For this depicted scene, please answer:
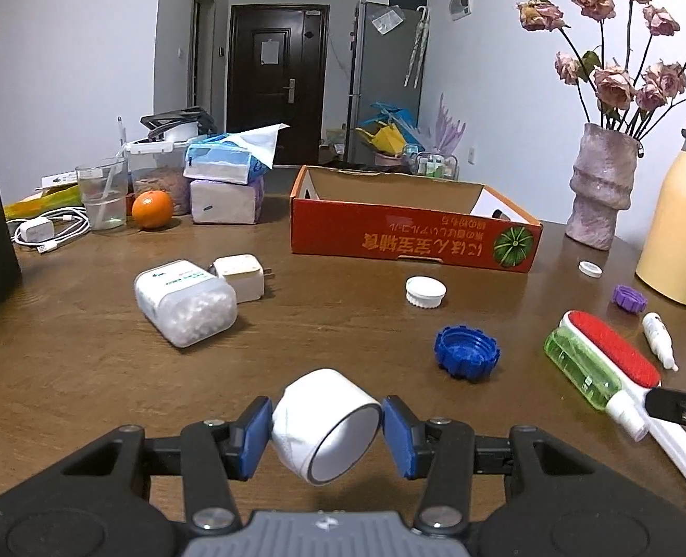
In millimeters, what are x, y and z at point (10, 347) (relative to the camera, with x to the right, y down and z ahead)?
(-309, 58, 260)

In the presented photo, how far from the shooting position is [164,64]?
7.784 ft

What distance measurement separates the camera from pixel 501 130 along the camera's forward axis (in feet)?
5.221

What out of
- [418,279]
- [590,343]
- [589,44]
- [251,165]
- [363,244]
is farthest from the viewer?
[589,44]

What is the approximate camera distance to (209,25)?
3337mm

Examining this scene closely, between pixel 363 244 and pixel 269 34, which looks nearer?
pixel 363 244

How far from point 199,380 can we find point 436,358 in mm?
183

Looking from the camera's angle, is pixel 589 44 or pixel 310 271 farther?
pixel 589 44

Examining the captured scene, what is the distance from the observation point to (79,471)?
0.066 m

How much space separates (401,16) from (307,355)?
3.164 meters

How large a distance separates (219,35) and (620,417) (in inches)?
186.26

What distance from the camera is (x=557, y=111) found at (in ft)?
3.786

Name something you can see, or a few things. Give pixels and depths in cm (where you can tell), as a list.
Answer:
- plug adapter [240, 274]: 35.2 cm
- open red cardboard box [414, 222]: 45.8 cm
- blue cap [468, 351]
- white tape roll [326, 423]: 12.7 cm

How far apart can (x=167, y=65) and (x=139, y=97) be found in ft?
1.374

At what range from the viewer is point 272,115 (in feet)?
14.585

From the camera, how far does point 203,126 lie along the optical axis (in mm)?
579

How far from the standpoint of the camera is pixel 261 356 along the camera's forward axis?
297 millimetres

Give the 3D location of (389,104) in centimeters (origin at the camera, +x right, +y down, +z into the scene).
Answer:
(38.3, -140.7, 291.8)
